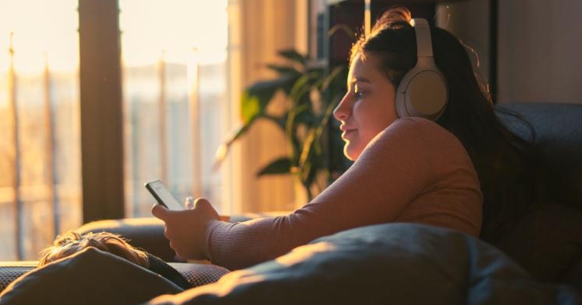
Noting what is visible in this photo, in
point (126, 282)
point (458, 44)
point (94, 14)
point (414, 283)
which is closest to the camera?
point (414, 283)

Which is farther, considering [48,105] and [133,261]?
[48,105]

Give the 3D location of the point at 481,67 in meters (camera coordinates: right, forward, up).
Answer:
(0.56, 2.23, 0.25)

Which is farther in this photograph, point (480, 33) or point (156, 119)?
point (156, 119)

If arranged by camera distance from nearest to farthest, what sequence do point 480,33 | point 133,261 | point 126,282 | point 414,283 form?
point 414,283 → point 126,282 → point 133,261 → point 480,33

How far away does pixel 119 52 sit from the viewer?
2788 millimetres

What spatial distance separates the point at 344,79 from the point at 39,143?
4.96 ft

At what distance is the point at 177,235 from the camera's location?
4.06 ft

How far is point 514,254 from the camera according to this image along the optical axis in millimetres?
1101

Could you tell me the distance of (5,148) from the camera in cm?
317

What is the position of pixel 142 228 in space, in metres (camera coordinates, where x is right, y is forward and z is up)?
(-0.31, 1.60, -0.16)

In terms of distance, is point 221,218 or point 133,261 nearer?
point 133,261

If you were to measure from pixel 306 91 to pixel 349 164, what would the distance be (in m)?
0.35

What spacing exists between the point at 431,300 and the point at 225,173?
2751 millimetres

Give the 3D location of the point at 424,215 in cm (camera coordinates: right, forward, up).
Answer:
(19, 111, -9)

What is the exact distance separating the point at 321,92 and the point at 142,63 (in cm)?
106

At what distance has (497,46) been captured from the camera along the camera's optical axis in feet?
7.01

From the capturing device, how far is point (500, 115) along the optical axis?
1.43m

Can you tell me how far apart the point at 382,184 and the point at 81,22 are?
1.96 metres

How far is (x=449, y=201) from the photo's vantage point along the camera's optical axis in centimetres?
111

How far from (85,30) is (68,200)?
862mm

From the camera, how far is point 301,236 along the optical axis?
3.51 ft

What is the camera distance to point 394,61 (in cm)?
130
